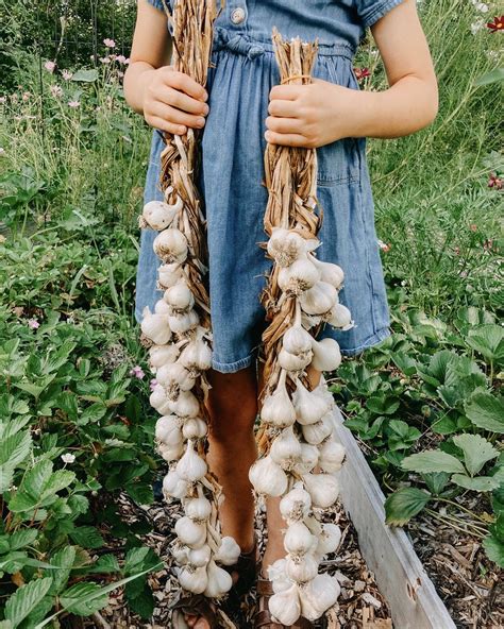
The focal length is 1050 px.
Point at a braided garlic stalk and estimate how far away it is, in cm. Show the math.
Location: (287, 371)
Edges: (296, 39), (308, 617)
Apparent size = sqrt((308 - 296)^2 + (617 - 39)^2) = 578 px
True size ≈ 77.0 cm
Distance from the camera = focal length * true size / apparent size = 1050 * 77.0 / 578 = 139.9 cm
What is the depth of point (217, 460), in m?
1.69
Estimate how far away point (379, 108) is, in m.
1.40
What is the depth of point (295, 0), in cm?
140.1
